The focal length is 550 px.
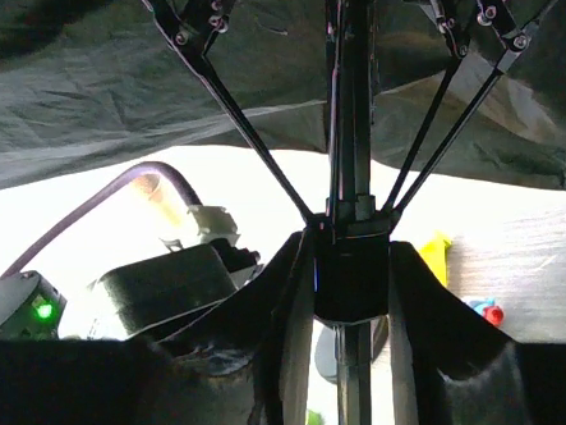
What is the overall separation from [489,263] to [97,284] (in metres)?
0.398

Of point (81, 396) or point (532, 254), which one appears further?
point (532, 254)

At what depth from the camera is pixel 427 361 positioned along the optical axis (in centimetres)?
7.0

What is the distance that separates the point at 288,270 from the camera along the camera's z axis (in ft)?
0.393

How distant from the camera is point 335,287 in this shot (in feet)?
0.438

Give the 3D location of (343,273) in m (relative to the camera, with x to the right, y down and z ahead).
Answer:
(0.015, 0.014, 0.133)

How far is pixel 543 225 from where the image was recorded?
0.462 m

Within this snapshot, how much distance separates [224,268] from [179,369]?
15.6cm

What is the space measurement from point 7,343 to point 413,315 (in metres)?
0.068

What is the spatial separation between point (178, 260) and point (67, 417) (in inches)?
6.28

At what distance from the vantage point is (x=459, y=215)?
1.904 ft

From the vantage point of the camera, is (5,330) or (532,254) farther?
(532,254)

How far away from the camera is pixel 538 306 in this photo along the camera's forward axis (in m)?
0.416

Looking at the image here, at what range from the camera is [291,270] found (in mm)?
119

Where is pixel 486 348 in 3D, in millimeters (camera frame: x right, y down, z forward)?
(29, 19, 76)

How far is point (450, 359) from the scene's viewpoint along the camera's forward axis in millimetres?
70

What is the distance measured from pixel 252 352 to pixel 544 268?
420mm

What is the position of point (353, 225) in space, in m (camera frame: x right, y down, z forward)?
(0.017, 0.003, 0.130)

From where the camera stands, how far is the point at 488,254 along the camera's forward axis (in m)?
0.503

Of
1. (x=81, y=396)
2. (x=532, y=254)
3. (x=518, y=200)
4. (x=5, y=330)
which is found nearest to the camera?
(x=81, y=396)

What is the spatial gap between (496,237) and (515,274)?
0.058 m

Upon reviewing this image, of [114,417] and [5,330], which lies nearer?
[114,417]

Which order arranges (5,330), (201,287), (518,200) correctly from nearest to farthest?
(201,287) < (5,330) < (518,200)
